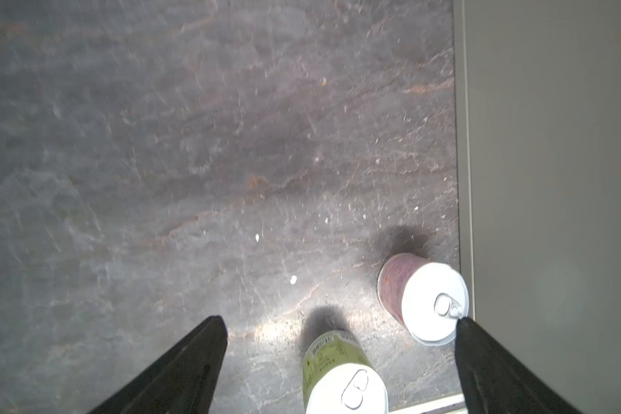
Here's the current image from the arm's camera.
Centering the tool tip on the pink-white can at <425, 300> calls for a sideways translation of nine centimetres to the right.
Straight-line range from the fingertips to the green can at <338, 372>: sixteen centimetres.
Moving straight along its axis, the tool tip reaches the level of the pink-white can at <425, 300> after ten centimetres.
